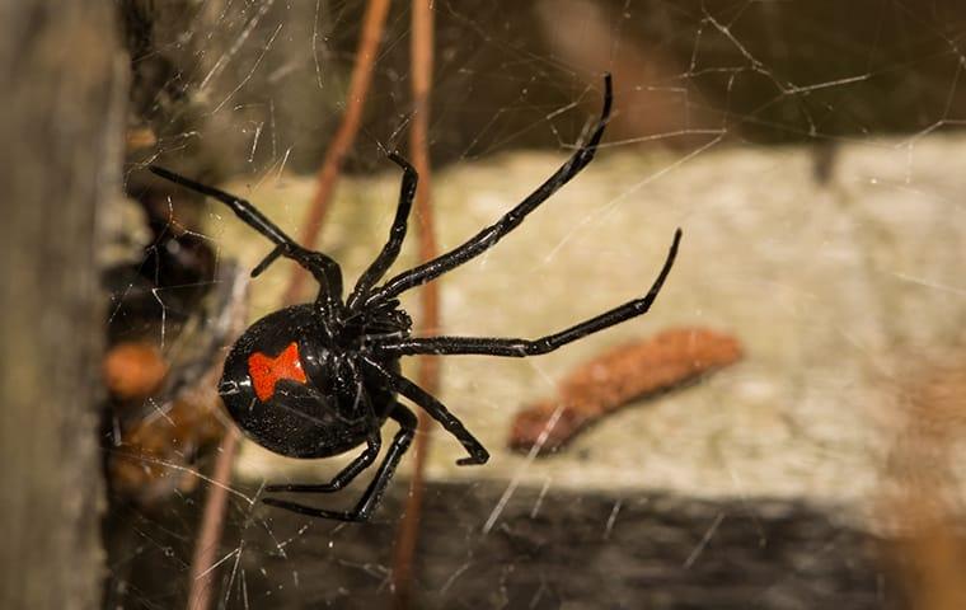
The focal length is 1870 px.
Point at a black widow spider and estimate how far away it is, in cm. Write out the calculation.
Pixel: (364, 346)
Edges: (242, 426), (680, 231)
Apparent span = sqrt((680 - 242)**2 + (426 - 231)**2) = 479 px
Real span ~ 2.7 cm
Distance = focal length * real span / apparent span = 1870 * 2.7 / 479 = 10.5 cm
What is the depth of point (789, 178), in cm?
12.8
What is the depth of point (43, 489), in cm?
6.9
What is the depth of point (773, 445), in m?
0.119
